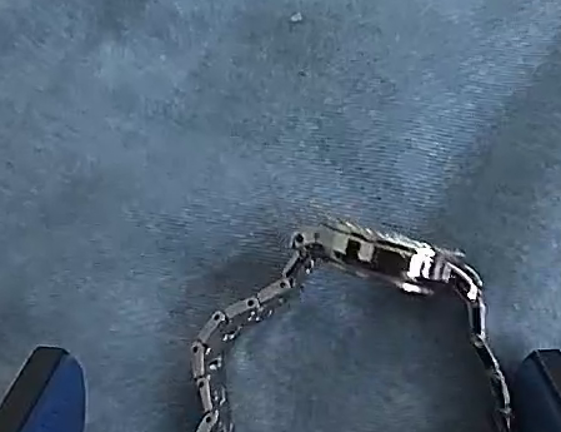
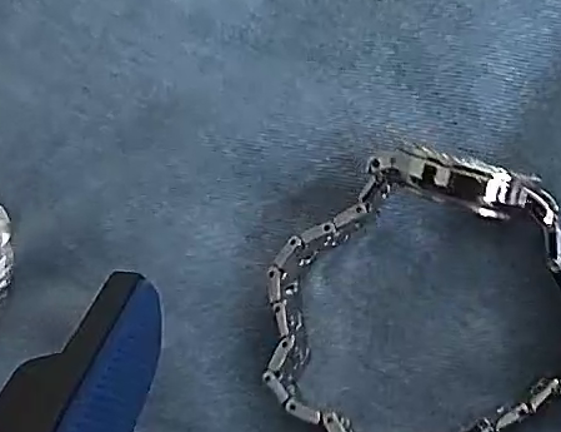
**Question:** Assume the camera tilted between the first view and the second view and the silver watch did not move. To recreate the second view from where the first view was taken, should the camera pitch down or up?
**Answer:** down

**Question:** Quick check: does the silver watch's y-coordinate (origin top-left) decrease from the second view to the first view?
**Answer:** no

